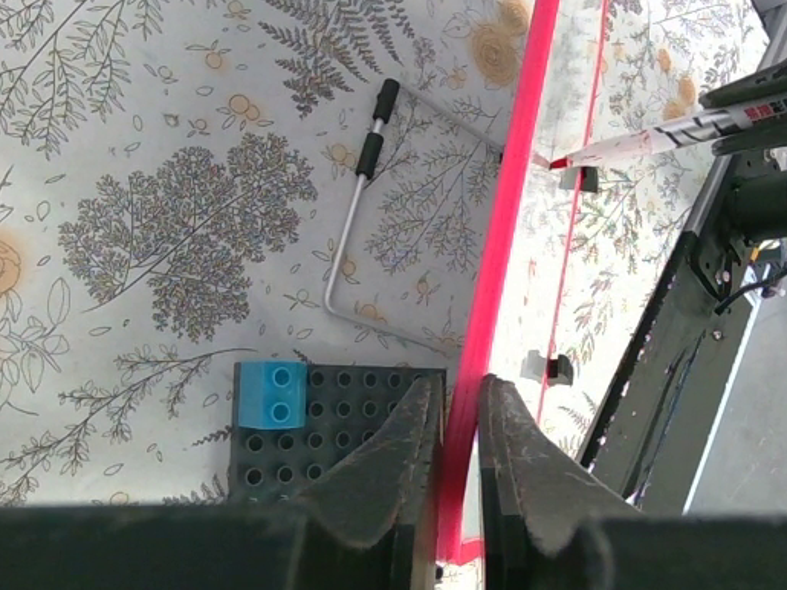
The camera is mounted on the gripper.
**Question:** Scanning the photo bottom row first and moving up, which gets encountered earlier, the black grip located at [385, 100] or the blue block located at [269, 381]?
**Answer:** the blue block

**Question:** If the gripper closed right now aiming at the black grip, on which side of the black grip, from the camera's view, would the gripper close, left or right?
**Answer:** right

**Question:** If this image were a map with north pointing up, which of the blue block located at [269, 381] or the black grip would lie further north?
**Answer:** the black grip

